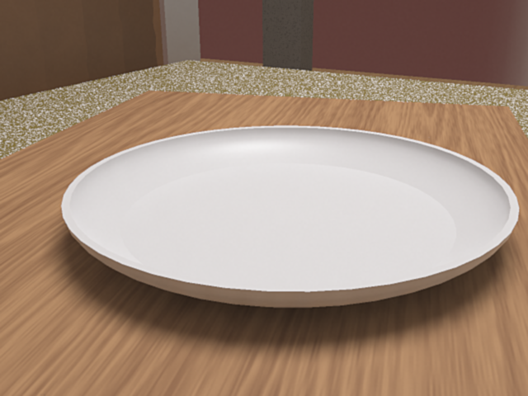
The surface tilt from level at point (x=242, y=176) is 0°.
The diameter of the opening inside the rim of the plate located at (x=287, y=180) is 24.5 cm.
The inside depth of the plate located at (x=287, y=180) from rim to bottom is 2.1 cm.
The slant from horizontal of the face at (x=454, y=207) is 26°.
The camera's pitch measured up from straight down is 68°.
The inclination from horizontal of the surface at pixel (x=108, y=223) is 27°.
